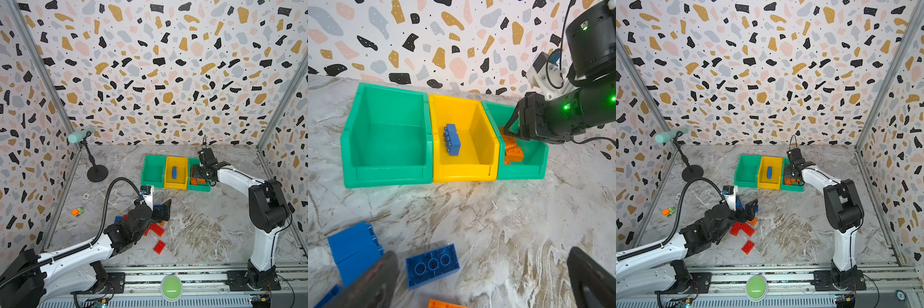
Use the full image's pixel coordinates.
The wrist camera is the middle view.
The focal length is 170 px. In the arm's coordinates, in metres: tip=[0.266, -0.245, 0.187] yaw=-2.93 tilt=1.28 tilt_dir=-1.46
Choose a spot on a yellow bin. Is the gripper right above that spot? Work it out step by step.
Yellow bin: pixel (465, 174)
Spot straight below the gripper: (437, 306)
Offset right in the image ≈ 0.012 m
Offset up in the image ≈ 0.169 m
Image right, in the arm's axes = (cos(yaw), sin(yaw)) = (cos(-2.93), sin(-2.93)) = (-0.978, -0.210)
Image up, in the arm's axes = (-sin(yaw), cos(yaw)) = (0.210, -0.978)
Move = offset right × image right + offset up × image up = 0.012 × (-0.978, -0.210) + 0.169 × (0.210, -0.978) = (0.024, -0.168) m
Goal = tip + move = (0.266, -0.245) + (0.024, -0.168) = (0.290, -0.413) m
Length of the move = √(0.024² + (-0.168)²) = 0.170 m
Lined up (within 0.02 m)? 0.170 ≥ 0.02, so no
